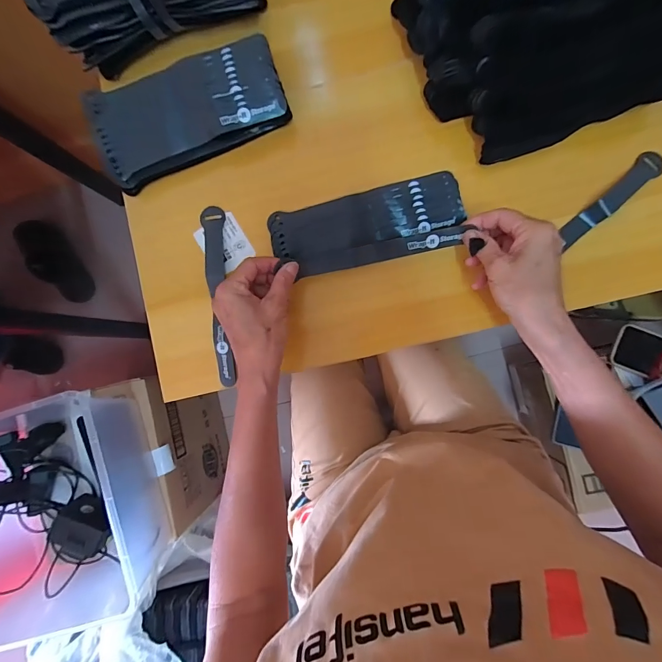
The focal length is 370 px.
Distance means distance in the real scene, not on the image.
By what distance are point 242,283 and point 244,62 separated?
23.3cm

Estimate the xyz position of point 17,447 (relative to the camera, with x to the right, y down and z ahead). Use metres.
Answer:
(-0.519, 0.193, 0.610)

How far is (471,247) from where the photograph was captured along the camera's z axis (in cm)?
34.5

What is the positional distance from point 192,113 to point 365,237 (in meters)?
0.219

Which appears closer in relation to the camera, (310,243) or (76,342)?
(310,243)

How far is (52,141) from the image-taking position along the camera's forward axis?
2.265 feet

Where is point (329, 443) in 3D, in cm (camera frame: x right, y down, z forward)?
(-0.2, 14.3, 47.1)

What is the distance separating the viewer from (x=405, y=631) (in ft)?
0.629

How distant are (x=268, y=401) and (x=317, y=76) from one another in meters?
0.359

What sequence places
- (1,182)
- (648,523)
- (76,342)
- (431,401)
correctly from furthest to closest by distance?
(1,182), (76,342), (431,401), (648,523)

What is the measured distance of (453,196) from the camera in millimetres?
379

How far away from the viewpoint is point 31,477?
24.16 inches

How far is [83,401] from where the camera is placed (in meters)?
0.491

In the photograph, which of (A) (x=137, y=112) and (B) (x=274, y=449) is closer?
(B) (x=274, y=449)

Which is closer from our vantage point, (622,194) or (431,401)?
(622,194)

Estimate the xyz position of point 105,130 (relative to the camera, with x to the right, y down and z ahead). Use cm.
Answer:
(-23.3, -20.7, 38.0)

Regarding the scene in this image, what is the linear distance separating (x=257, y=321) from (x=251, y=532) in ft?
0.583

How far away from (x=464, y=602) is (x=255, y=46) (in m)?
0.492

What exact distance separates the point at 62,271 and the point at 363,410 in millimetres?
909

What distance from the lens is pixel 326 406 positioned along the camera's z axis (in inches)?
18.78

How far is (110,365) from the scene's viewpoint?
1.055 m

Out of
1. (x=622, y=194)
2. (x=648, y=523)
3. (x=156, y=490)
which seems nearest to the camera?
(x=648, y=523)

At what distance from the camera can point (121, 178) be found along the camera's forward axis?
0.389 meters
